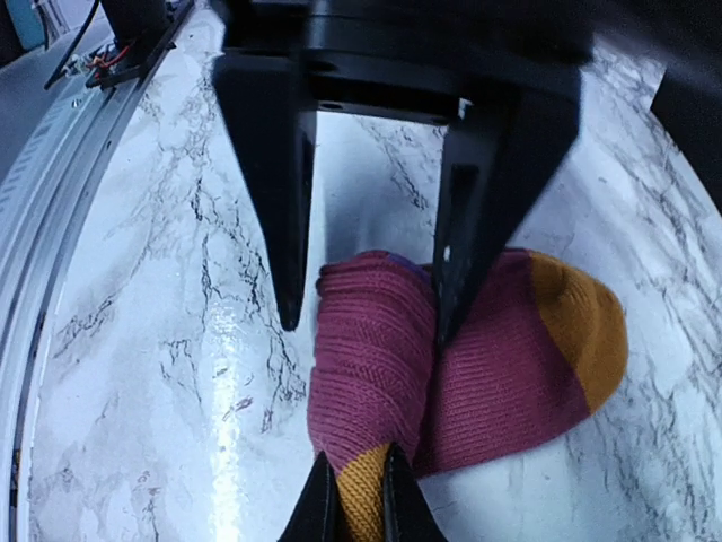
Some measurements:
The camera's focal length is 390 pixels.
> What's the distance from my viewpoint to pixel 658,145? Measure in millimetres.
184 mm.
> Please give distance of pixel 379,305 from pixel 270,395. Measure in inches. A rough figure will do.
2 in.
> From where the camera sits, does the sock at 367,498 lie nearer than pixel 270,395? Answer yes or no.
Yes.
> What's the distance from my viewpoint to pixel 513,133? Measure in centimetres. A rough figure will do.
8 cm.
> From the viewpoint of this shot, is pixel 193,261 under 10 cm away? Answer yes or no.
No.
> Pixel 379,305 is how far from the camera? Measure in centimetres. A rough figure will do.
10 cm.
